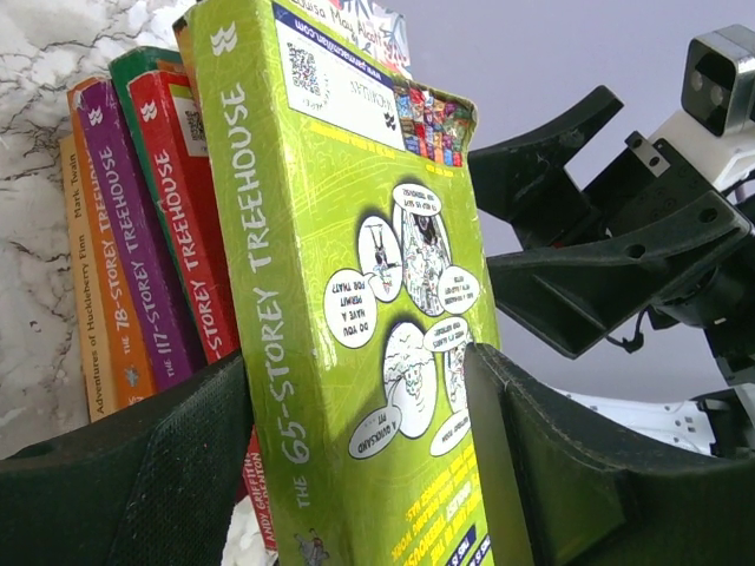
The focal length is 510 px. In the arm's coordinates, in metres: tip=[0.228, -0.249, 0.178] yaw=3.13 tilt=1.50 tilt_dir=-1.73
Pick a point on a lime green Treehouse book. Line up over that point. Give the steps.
Lime green Treehouse book: pixel (349, 218)
Spot straight below the gripper: (361, 352)
Offset right in the image ≈ -0.021 m
Offset up in the image ≈ 0.032 m
Image right, in the arm's axes = (cos(yaw), sin(yaw)) = (cos(3.13), sin(3.13)) = (-1.000, 0.012)
Image up, in the arm's axes = (-sin(yaw), cos(yaw)) = (-0.012, -1.000)
Move = offset right × image right + offset up × image up = -0.021 × (-1.000, 0.012) + 0.032 × (-0.012, -1.000) = (0.021, -0.032) m
Target = tip + move = (0.228, -0.249) + (0.021, -0.032) = (0.249, -0.281) m
Distance to move = √(0.021² + (-0.032)²) = 0.038 m
Lined up already (within 0.02 m)? 0.038 ≥ 0.02, so no
